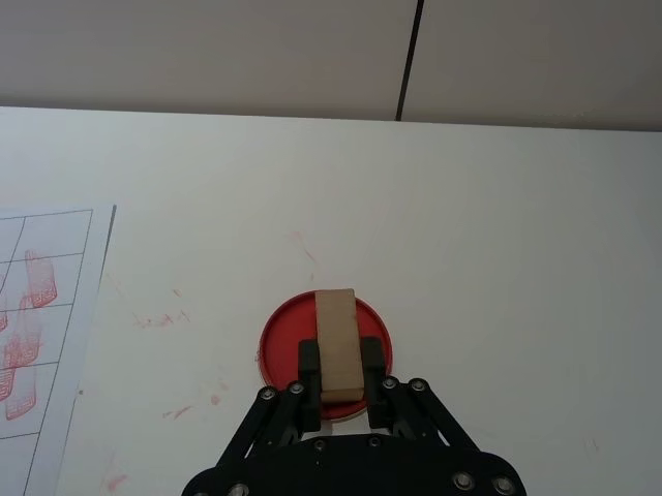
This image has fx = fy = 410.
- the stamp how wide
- 0.7 in
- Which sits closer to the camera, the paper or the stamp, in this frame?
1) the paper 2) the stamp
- 2
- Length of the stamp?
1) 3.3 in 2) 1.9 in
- 2
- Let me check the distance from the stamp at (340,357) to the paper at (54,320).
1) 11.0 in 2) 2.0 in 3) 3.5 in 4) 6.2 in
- 4
